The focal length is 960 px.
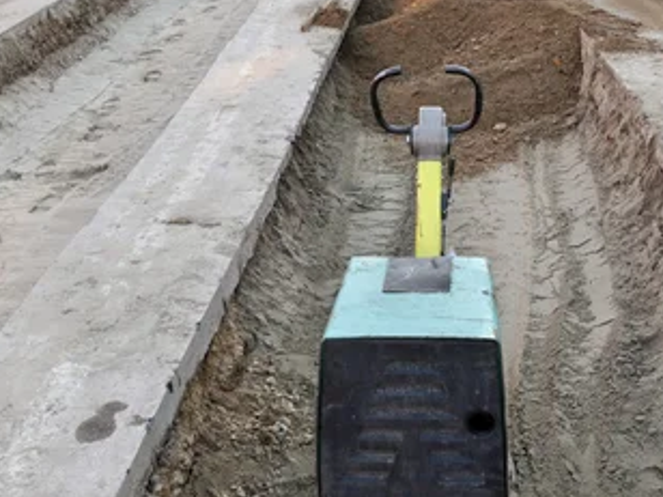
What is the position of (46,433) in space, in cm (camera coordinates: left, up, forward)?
(92, -60, 325)

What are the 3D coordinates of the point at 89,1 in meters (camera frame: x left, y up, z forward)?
(2.42, 2.50, 10.29)

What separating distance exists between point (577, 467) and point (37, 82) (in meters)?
6.43

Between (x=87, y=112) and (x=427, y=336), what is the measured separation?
604 centimetres

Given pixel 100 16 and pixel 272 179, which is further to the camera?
pixel 100 16

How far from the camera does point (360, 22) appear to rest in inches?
399

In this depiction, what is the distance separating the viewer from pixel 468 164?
681 cm

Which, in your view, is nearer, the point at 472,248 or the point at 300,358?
the point at 300,358

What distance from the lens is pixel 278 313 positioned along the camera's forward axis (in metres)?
4.75

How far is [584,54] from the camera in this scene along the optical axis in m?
7.49

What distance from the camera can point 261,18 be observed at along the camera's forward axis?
9160 mm

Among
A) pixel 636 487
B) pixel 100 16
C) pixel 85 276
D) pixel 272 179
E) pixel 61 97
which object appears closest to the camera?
pixel 636 487

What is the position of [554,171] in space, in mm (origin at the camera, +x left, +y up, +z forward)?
(-1541, 539, 6577)

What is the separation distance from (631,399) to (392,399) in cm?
176

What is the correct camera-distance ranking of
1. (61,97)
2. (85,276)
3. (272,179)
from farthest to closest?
(61,97) → (272,179) → (85,276)

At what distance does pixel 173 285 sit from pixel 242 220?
75 cm

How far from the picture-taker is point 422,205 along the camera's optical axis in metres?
3.42

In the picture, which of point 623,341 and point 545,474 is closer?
point 545,474

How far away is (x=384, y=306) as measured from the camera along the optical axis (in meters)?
2.83

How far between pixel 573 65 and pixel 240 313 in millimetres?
4294

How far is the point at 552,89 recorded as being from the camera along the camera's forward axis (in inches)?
296

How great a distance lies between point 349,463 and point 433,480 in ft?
0.82

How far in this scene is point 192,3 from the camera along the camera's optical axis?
11.6 metres
